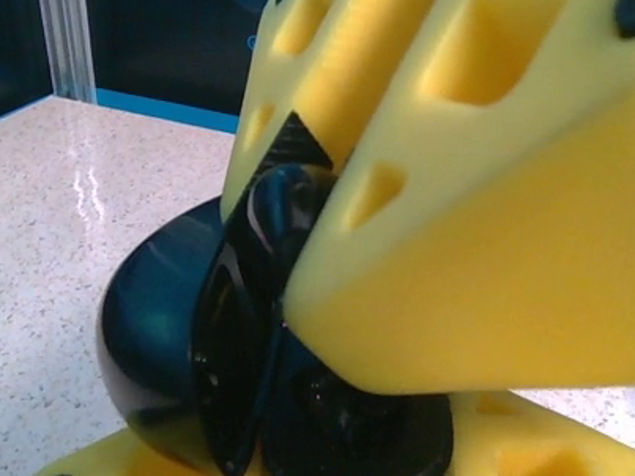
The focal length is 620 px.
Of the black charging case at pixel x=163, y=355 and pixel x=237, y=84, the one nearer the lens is the black charging case at pixel x=163, y=355.
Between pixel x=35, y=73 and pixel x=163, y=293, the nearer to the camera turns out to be pixel x=163, y=293.
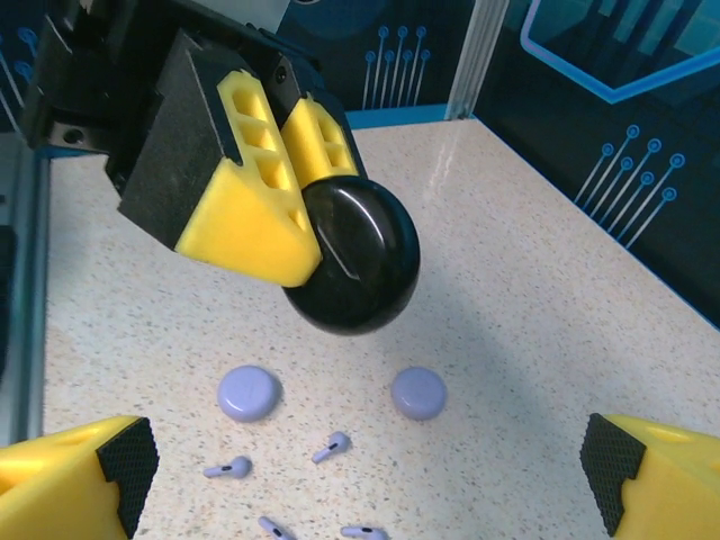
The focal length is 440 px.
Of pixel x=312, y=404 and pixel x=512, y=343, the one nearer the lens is pixel x=312, y=404.
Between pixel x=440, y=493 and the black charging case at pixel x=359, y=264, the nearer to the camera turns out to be the black charging case at pixel x=359, y=264.
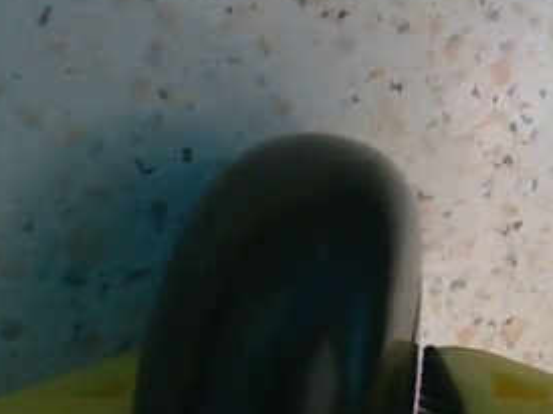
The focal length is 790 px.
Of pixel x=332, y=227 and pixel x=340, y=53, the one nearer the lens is pixel x=332, y=227.
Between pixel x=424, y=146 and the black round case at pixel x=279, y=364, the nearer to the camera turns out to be the black round case at pixel x=279, y=364.
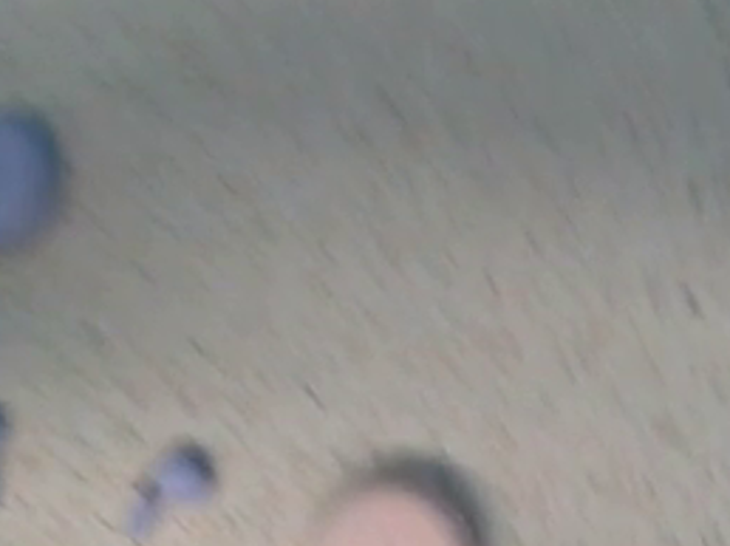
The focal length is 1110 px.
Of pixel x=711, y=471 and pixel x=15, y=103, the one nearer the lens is pixel x=711, y=471.
